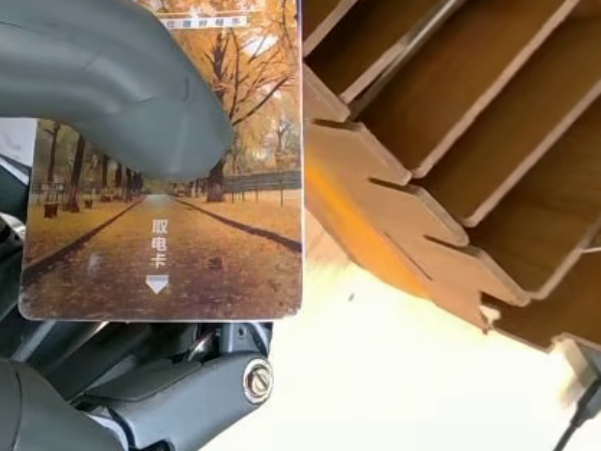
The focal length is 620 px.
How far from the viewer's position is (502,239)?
0.22 m

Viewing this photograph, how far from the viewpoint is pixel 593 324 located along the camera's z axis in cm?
21.0

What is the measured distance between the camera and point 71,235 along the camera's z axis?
12.1 centimetres

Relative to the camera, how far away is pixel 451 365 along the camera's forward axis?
369mm

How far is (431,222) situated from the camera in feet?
0.65

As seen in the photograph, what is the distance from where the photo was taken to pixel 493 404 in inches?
15.52

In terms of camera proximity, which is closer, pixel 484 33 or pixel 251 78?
pixel 251 78

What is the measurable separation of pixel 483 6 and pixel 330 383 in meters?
0.19

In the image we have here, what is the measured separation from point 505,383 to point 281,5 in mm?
328

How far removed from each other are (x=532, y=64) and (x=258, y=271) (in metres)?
0.15

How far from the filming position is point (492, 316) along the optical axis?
0.23 metres

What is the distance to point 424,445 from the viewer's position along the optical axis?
14.56 inches

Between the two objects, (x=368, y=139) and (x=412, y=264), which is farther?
(x=412, y=264)

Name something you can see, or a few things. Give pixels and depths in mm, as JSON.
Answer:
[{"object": "wooden card rack", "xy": [544, 91], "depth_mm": 217}, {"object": "room key", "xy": [165, 271], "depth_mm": 120}]

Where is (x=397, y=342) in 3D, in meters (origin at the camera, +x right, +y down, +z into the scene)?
(0.051, 0.063, 0.345)

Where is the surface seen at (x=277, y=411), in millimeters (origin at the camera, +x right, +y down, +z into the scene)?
(-12, 93, 310)

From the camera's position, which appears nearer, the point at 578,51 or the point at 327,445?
the point at 578,51

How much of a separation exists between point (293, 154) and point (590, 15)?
0.534 ft
